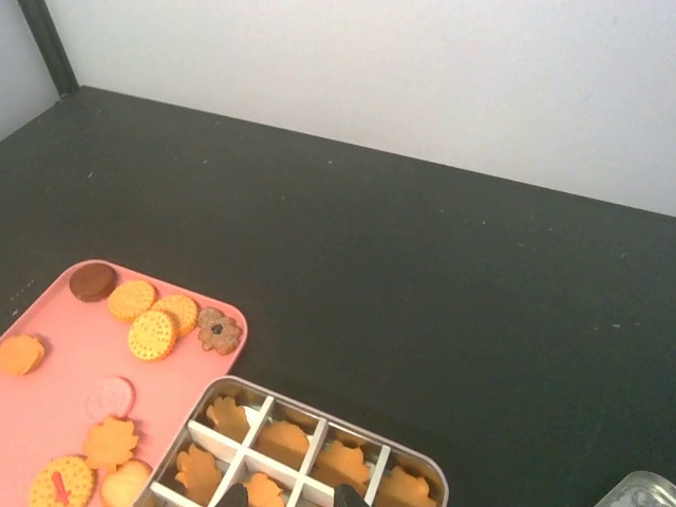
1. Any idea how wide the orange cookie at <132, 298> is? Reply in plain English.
I'd say 45 mm.
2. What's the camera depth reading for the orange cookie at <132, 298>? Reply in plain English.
I'd estimate 456 mm.
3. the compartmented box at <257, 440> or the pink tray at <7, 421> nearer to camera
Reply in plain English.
That would be the compartmented box.
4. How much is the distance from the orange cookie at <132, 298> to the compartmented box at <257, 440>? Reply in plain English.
Looks like 201 mm.
